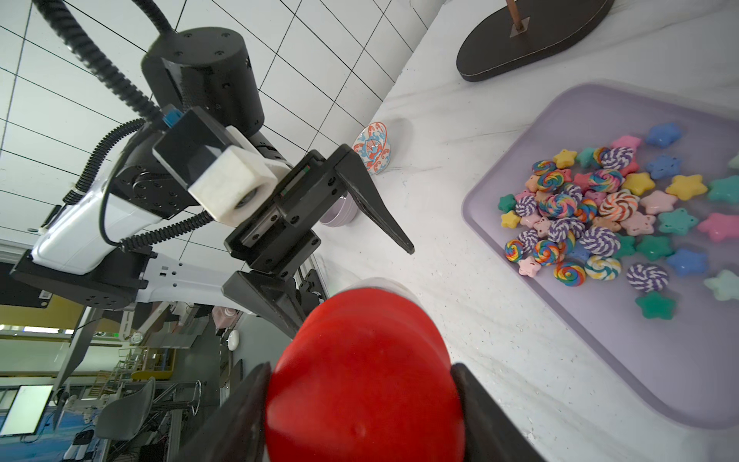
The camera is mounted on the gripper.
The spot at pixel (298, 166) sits 20.1 centimeters from the camera.
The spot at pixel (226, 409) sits 6.9 centimeters from the camera.
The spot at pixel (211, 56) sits 17.8 centimeters from the camera.
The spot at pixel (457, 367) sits 9.1 centimeters from the camera.
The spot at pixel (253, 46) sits 55.4 centimeters from the camera.
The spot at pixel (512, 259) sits 33.3 centimeters from the camera.
